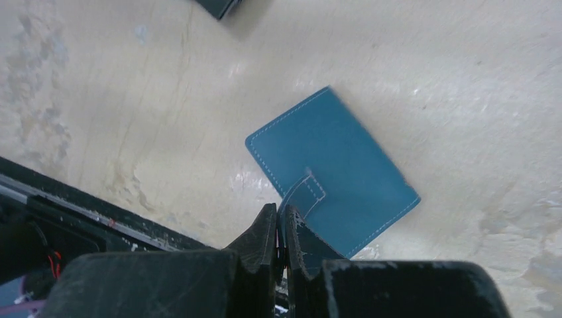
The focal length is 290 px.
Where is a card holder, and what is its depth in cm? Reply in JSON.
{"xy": [332, 166], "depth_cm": 19.5}
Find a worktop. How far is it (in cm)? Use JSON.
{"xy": [464, 73], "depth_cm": 18.9}
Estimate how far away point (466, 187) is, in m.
0.20
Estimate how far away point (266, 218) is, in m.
0.12
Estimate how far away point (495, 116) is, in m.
0.19
